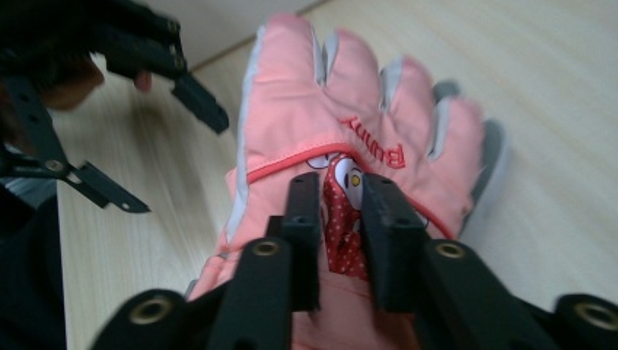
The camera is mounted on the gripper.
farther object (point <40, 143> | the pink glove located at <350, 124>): point <40, 143>
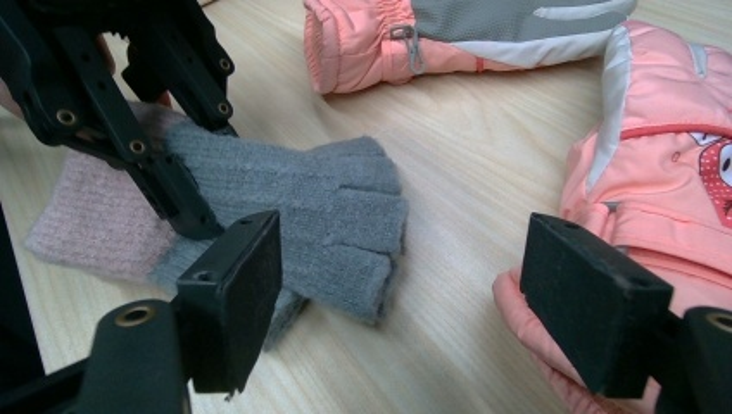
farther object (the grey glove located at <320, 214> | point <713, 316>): grey glove located at <320, 214>
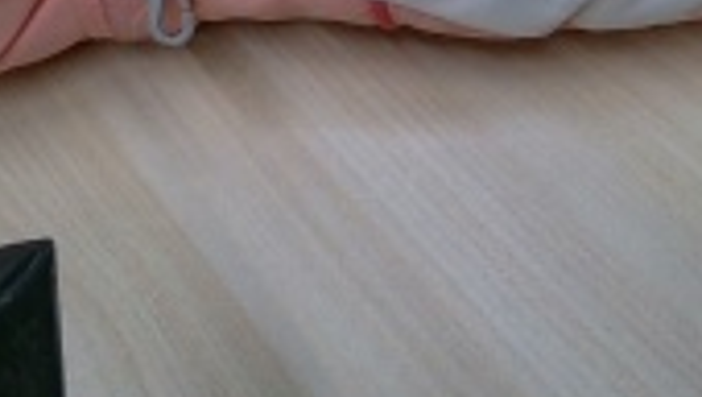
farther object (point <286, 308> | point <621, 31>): point <621, 31>
